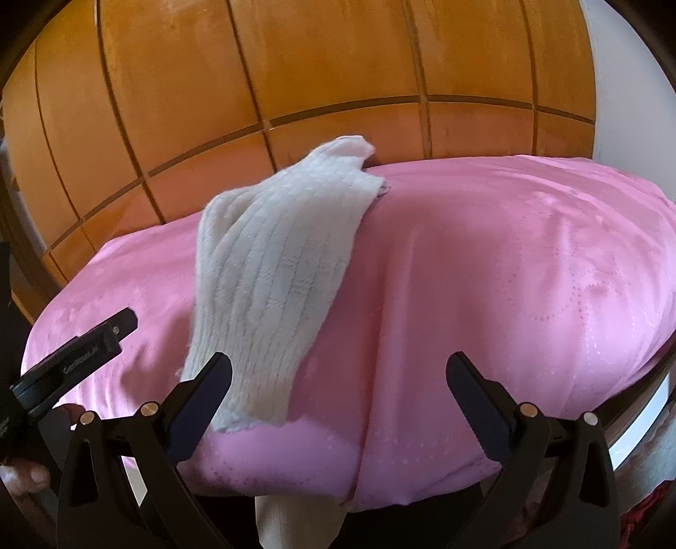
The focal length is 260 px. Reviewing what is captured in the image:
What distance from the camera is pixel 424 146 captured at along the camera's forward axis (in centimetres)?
51.2

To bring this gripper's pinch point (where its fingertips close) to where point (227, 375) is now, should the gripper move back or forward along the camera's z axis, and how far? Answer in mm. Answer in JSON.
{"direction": "back", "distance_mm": 26}

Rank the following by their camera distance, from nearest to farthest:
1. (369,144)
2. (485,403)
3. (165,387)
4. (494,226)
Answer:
(485,403)
(165,387)
(494,226)
(369,144)

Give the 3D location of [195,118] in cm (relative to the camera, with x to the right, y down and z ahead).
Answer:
(-31.1, -36.4, 44.2)

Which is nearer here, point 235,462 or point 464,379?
point 464,379

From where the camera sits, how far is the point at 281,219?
0.212 metres

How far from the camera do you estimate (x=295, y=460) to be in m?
0.133

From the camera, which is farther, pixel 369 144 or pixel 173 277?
pixel 369 144

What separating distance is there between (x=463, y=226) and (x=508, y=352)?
14.6cm

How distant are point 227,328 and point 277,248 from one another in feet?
0.232

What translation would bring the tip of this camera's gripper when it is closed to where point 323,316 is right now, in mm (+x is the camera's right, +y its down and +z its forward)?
(-8, -11, 54)

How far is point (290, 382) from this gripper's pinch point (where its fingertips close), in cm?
4.8

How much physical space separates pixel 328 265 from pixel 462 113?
1.777ft

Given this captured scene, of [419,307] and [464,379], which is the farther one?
[419,307]

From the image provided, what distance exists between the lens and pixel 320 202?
251mm

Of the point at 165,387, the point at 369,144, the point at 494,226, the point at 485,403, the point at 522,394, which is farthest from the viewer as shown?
the point at 369,144

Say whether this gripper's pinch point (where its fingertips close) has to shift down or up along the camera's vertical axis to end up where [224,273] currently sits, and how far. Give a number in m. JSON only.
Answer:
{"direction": "up", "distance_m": 0.042}

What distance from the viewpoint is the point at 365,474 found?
120 millimetres

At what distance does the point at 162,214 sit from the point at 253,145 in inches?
12.64

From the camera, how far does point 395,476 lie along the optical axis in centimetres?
11.6

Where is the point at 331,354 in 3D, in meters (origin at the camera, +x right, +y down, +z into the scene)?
(-0.002, 0.051, 0.175)

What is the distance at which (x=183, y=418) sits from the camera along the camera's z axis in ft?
0.207

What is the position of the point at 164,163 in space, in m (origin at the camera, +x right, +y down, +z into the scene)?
(-0.417, -0.289, 0.496)

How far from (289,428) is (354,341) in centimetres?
7.5

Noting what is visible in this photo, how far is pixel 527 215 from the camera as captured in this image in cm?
23.6

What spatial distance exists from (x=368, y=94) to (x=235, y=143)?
0.308 meters

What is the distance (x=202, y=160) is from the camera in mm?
507
